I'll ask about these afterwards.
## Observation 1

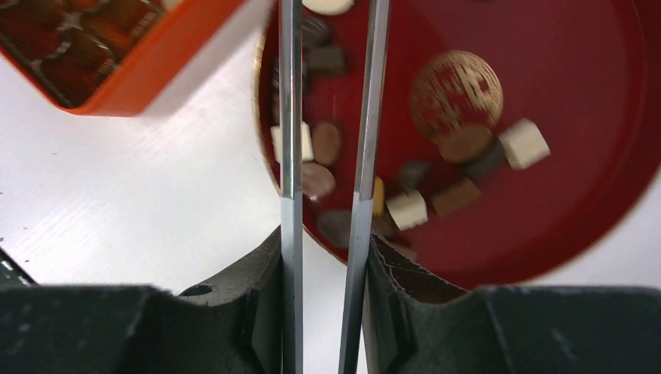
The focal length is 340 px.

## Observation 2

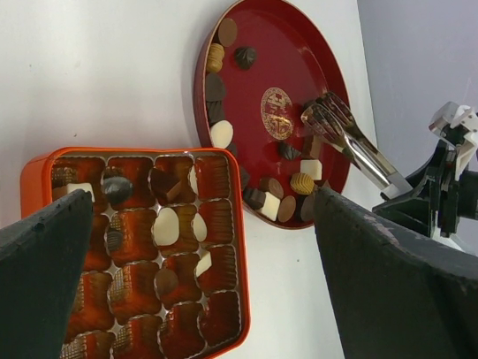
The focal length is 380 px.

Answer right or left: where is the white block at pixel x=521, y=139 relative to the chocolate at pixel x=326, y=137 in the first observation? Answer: right
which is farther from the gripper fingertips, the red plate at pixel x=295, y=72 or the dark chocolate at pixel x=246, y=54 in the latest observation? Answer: the red plate
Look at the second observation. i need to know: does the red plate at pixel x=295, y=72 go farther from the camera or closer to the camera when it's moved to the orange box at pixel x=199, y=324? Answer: closer
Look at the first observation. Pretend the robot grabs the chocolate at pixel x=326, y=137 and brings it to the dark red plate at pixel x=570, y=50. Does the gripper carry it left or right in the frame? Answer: right
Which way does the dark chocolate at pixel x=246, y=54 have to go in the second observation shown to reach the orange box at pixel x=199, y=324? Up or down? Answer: down
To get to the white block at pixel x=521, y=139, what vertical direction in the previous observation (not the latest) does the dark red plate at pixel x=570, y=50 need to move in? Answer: down
